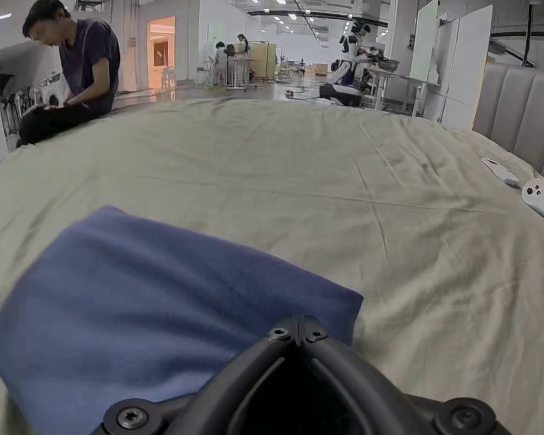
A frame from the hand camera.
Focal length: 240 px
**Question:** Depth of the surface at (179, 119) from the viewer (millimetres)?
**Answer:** 607

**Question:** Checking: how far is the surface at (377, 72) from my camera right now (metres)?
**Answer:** 3.299

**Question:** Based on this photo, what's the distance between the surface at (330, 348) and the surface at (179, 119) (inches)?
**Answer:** 26.6

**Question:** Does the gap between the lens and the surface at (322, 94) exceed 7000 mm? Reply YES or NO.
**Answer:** NO

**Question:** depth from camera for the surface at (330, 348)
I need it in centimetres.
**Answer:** 7.6

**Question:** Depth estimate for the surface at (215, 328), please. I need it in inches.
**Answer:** 5.0

